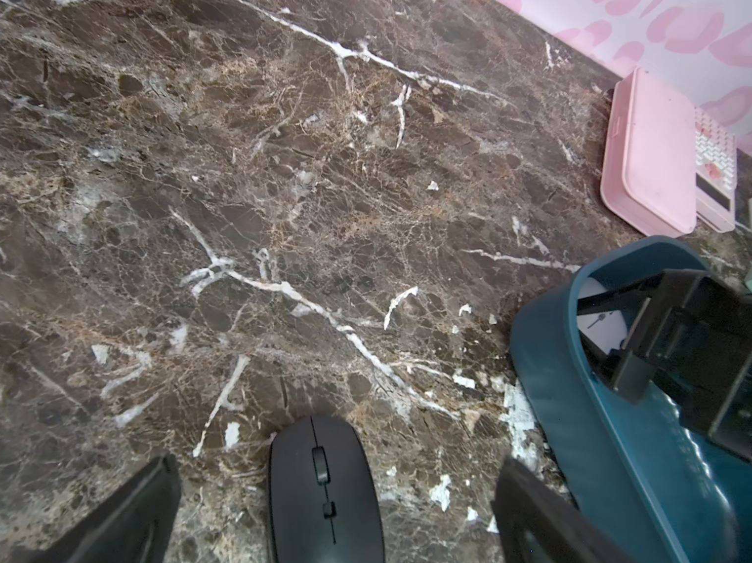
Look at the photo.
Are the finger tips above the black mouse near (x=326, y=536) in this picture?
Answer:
yes
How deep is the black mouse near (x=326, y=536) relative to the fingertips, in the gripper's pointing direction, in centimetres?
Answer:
3.1
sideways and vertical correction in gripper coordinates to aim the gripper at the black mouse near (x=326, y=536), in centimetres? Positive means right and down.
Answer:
[-0.3, 8.6]
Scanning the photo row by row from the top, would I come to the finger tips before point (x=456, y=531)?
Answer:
yes
